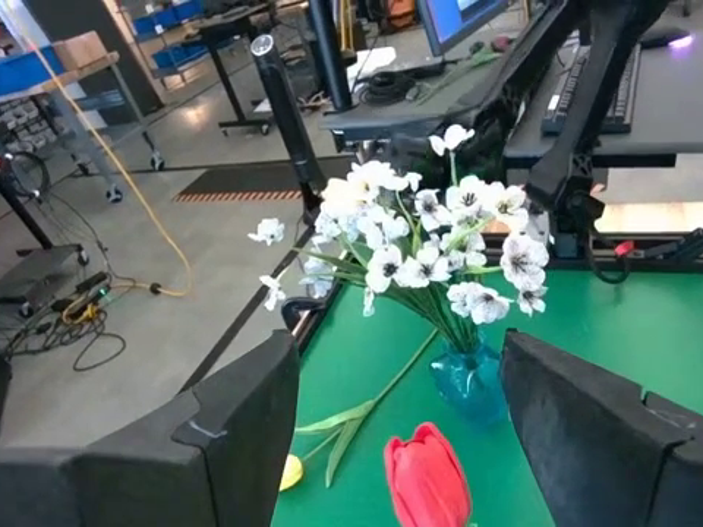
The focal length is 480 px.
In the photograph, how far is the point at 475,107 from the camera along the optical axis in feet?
1.820

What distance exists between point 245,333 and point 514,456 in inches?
71.18

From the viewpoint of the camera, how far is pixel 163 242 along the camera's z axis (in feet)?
10.472

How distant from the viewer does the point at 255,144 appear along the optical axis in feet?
13.933

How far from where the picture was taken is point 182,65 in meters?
5.605

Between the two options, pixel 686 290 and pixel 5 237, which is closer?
pixel 686 290

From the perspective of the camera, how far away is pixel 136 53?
4.958m

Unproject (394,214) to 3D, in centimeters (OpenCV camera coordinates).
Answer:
(3.3, -3.7, 36.0)

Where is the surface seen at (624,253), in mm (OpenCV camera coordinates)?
(397, -14, 679)

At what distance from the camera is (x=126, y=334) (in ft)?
7.998

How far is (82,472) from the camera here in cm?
3.5

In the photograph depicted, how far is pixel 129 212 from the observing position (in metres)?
3.742

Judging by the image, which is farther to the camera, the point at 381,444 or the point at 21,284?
the point at 21,284

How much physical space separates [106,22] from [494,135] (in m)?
5.425

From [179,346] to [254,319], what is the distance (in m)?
0.372

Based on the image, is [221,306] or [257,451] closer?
[257,451]

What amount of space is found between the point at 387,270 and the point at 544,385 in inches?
10.20
